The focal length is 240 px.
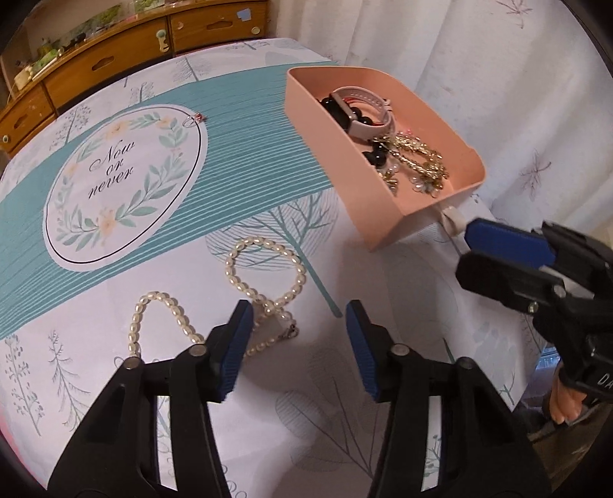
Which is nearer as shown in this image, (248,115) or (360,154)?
(360,154)

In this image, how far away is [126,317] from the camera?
0.117 meters

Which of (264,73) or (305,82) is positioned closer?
(305,82)

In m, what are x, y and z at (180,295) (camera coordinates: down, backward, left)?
(0.034, -0.131, 0.075)

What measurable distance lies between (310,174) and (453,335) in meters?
0.171

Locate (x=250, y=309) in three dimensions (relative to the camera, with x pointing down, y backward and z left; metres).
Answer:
(0.034, -0.112, 0.025)

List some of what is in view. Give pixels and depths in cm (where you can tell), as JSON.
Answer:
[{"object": "small metal clasp", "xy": [289, 332], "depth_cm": 13.1}, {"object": "tiny red-beaded ring", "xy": [194, 120]}, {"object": "tree-printed tablecloth", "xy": [164, 425]}, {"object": "white pearl necklace", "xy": [245, 291]}]

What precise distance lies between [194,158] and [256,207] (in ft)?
0.251

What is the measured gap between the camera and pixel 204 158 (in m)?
0.179

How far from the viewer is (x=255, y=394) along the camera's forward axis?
0.367ft

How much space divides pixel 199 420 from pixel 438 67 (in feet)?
1.443

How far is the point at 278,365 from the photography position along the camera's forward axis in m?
0.121

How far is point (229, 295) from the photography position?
13.5 cm

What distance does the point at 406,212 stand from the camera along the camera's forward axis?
0.384 ft

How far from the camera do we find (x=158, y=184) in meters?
0.163

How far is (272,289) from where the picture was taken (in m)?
0.140

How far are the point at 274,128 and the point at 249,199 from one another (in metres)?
0.087
